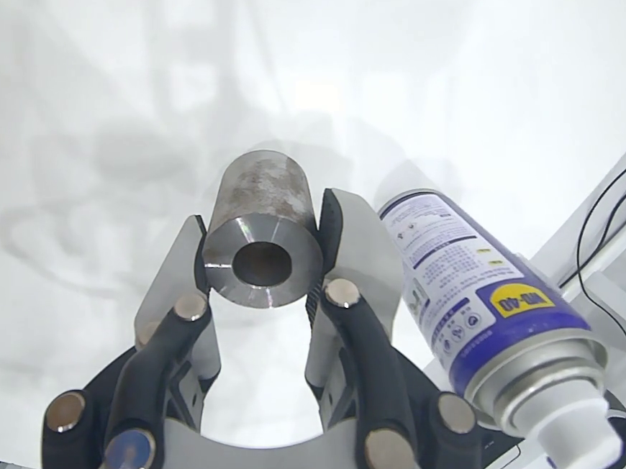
Operator: Could you tell me the width of the spray can? Use a full sentence.
Robot: The true width of the spray can is 1.7 in.
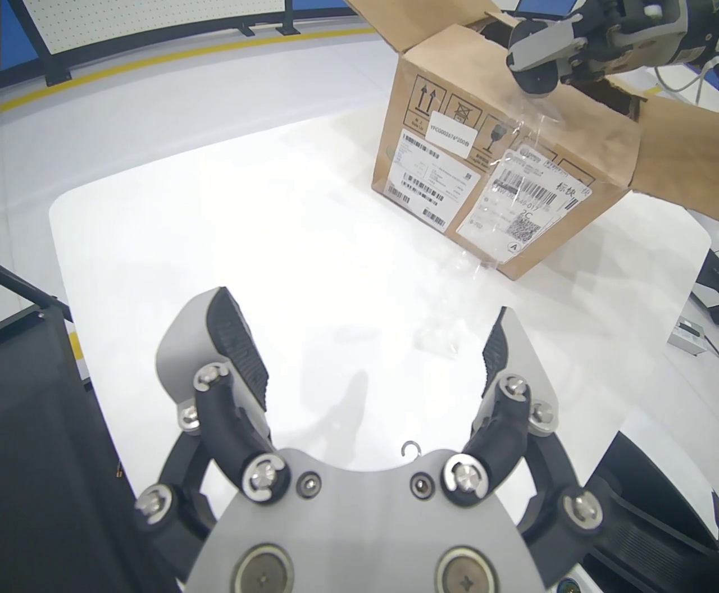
Operator: Could you tell me the width of the white label at (428, 182)? Use a full sentence.
Robot: The true width of the white label at (428, 182) is 3.9 in.
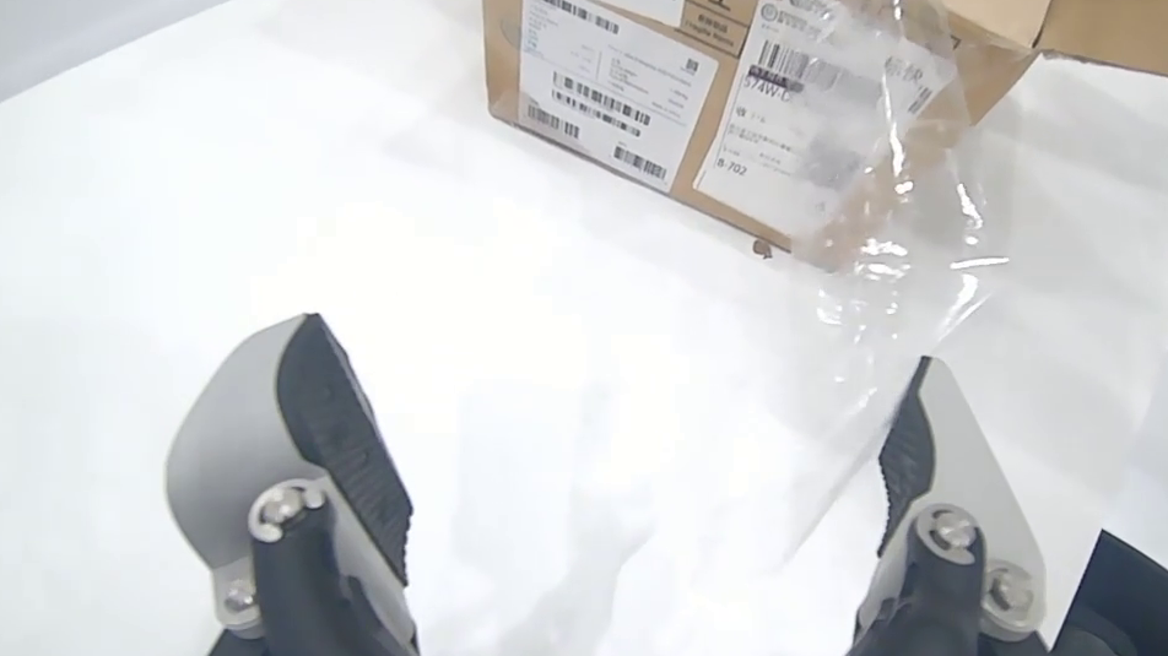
Operator: Could you tell me the width of the label at (603, 80)? Use a full sentence.
Robot: The true width of the label at (603, 80) is 3.9 in.
